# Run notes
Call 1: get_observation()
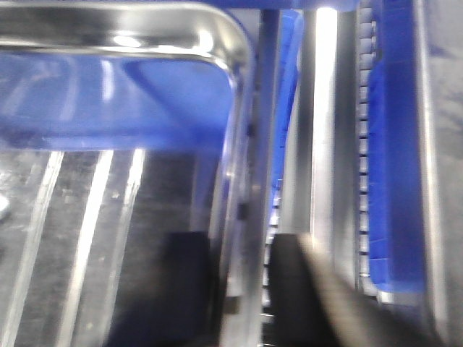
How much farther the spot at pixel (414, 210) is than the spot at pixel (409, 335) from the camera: 101 mm.
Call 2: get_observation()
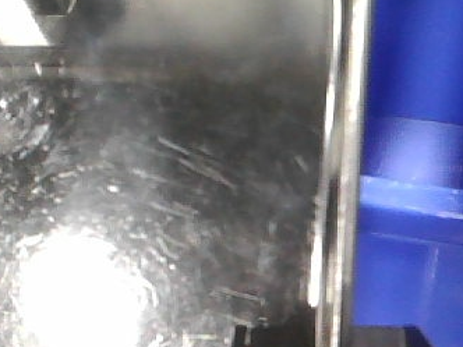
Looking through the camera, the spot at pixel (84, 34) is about 199 mm away.
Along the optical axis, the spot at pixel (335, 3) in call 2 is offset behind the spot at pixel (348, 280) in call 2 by 56 mm.
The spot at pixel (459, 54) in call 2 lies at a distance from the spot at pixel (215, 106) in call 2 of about 447 mm.
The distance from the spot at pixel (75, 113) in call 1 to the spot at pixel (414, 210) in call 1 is 186 mm.
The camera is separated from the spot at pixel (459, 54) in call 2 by 568 mm.
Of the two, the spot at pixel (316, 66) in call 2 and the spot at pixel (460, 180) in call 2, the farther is the spot at pixel (460, 180) in call 2.
